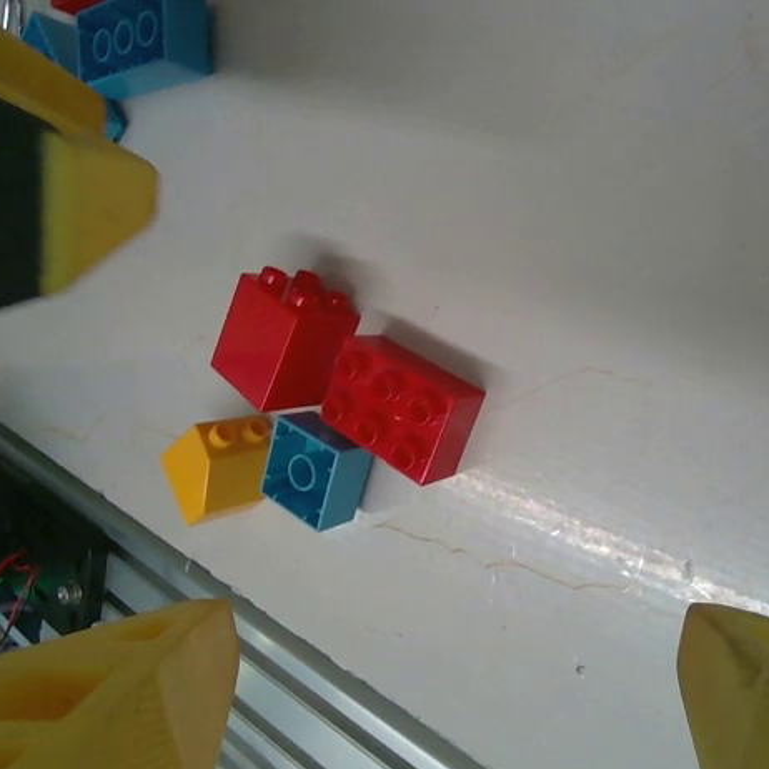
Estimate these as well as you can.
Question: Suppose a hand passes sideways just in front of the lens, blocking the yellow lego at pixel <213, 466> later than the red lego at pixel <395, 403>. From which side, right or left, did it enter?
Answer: right

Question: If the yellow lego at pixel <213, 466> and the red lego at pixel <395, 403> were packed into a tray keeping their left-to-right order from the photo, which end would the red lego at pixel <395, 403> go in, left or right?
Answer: right

